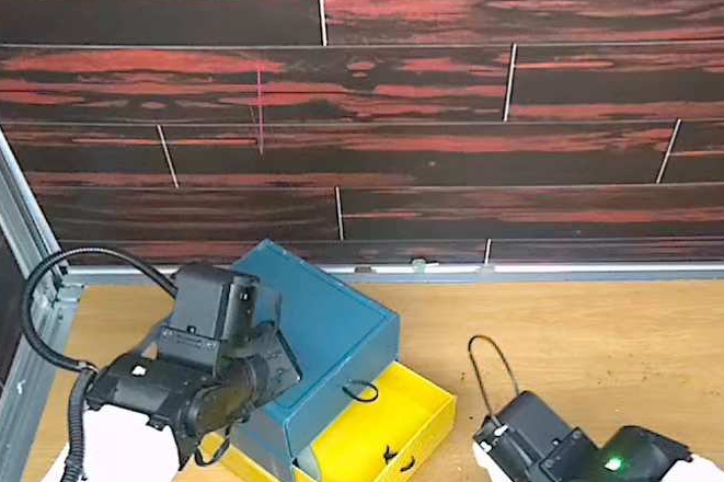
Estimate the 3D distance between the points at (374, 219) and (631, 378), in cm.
43.3
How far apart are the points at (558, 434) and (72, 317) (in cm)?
84.4
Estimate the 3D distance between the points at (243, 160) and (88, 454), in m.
0.66
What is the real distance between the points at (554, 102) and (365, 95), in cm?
23.5
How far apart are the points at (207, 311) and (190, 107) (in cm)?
51.4
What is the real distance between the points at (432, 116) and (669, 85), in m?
0.30
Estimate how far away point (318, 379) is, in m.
0.83
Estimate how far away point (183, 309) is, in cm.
61.6
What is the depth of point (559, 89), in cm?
100.4
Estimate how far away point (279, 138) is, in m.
1.06
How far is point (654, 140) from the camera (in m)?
1.08
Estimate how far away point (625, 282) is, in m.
1.23
